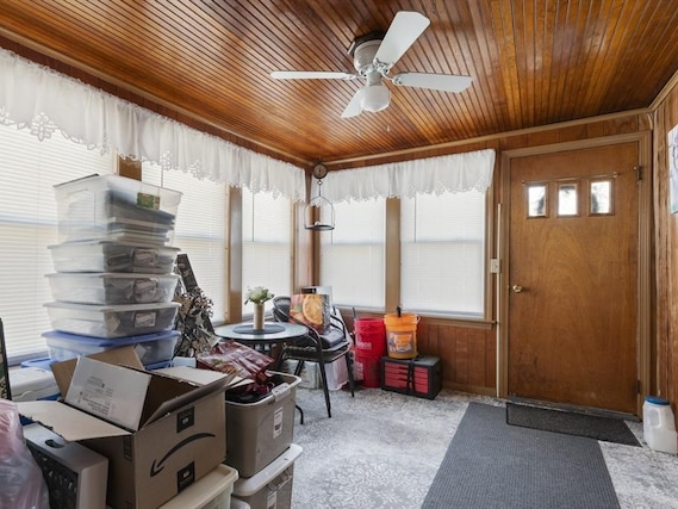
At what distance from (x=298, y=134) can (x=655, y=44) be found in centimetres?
256

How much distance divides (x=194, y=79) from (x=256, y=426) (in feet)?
7.28

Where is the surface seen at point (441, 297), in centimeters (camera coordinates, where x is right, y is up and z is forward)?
(102, -43, 386)

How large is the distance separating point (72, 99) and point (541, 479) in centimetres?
350

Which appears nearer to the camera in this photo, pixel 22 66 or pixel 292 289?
pixel 22 66

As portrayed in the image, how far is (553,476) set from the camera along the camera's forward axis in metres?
2.26

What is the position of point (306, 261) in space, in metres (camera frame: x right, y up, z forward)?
(-0.39, -0.08, 4.49)

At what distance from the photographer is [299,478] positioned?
217 cm

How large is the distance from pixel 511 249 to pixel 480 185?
65cm

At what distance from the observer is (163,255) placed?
84.9 inches

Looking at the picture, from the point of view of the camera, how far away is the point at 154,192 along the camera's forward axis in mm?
2110

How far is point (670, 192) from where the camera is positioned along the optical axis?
266 cm

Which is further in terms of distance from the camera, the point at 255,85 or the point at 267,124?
the point at 267,124

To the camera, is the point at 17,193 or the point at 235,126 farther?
the point at 235,126

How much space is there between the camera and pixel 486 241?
363 centimetres

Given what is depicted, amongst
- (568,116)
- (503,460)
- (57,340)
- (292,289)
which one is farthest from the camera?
(292,289)

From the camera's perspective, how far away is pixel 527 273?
3.45 m

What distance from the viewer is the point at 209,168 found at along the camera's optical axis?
3.13m

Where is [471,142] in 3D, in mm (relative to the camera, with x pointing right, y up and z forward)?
(1263, 1075, 3723)

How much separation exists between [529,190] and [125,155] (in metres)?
3.26

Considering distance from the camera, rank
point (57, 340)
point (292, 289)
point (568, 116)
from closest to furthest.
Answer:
1. point (57, 340)
2. point (568, 116)
3. point (292, 289)

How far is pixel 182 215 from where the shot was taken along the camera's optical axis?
10.1 ft

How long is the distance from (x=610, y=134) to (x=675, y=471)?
2.40 meters
